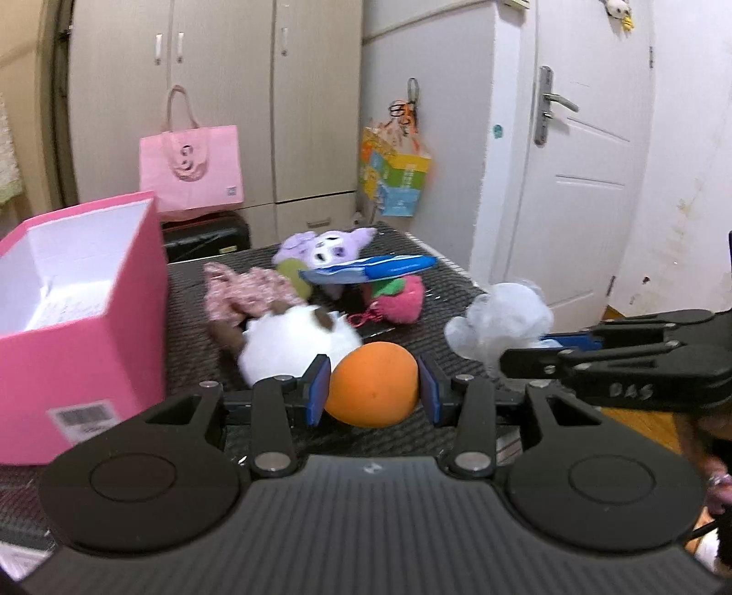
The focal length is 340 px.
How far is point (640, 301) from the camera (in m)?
1.218
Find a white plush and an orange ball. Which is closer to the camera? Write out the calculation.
White plush: at (283, 343), depth ≈ 19.7 cm
Orange ball: at (374, 381), depth ≈ 13.4 cm
Depths: 13.4 < 19.7
Closer: orange ball
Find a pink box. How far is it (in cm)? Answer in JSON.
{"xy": [82, 273], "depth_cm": 32.4}
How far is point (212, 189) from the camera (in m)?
0.894
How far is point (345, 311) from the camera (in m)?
0.340
